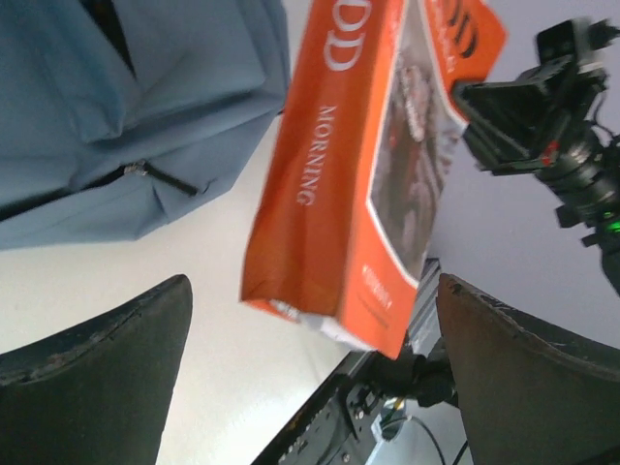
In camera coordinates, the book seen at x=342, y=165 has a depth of 149 mm.
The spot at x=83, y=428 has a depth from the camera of 81 mm.
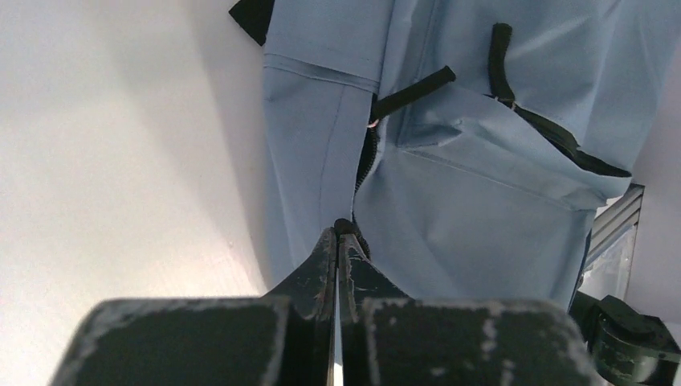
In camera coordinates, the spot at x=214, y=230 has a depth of 232 mm.
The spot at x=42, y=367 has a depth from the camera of 198 mm.
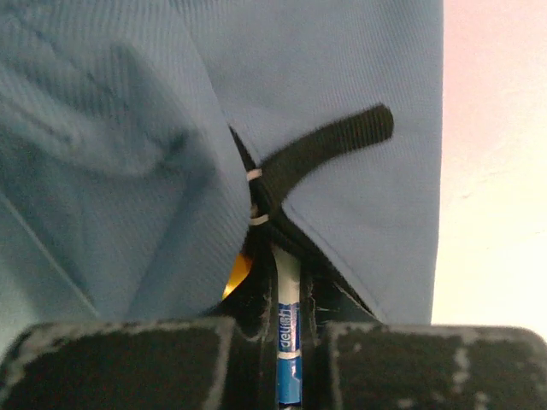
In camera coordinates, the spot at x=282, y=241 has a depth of 107 mm.
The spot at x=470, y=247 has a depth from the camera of 575 mm.
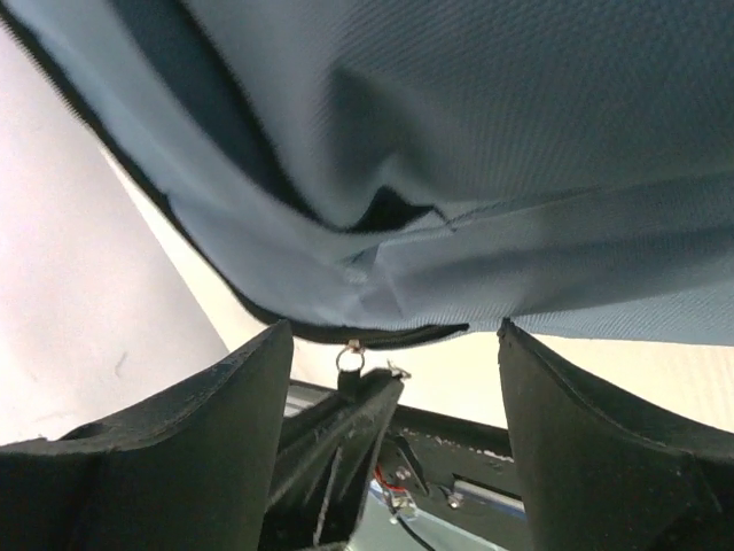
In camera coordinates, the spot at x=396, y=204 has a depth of 147 mm.
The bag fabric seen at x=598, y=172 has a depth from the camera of 104 mm.
